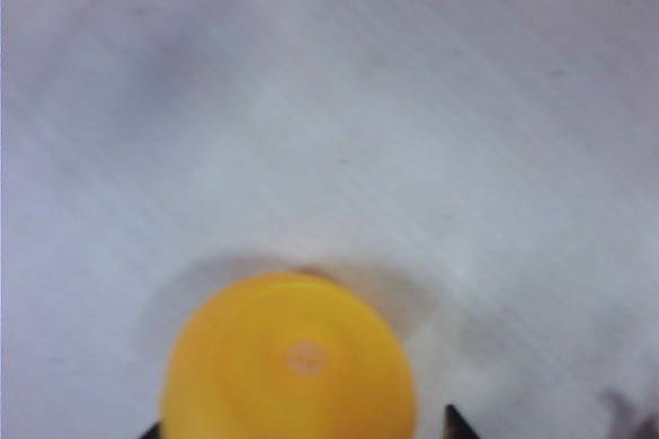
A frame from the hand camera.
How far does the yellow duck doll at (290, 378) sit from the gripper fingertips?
1.2 cm in a straight line.
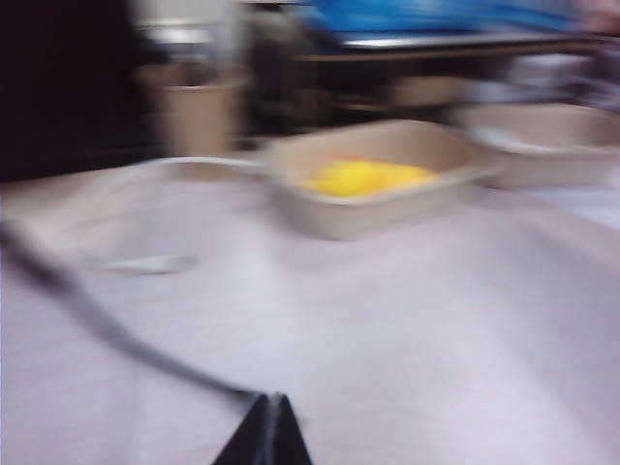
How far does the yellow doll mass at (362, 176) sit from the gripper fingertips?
28.9 cm in a straight line.
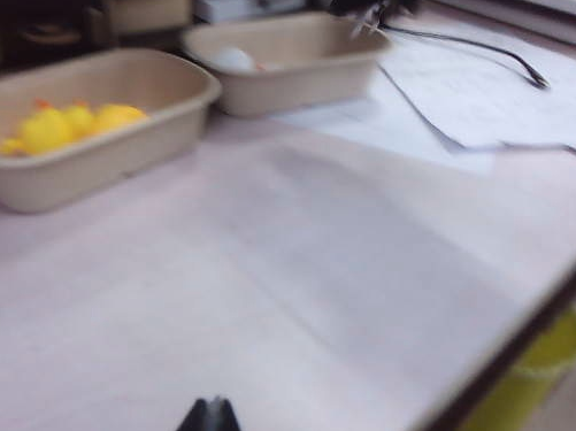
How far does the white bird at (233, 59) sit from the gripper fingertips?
39.2 cm in a straight line.
